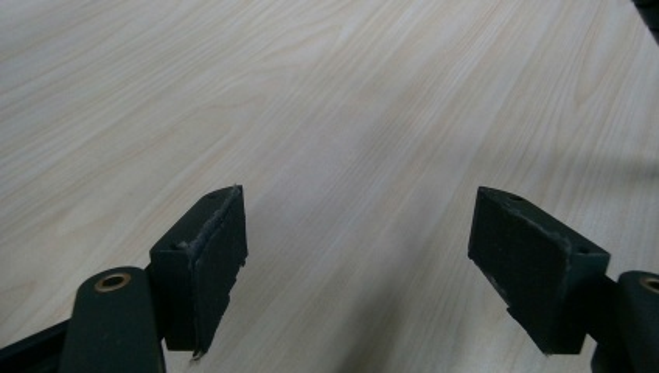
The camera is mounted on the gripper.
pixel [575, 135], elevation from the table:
0.000 m.
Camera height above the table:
0.144 m.
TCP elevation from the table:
0.045 m.
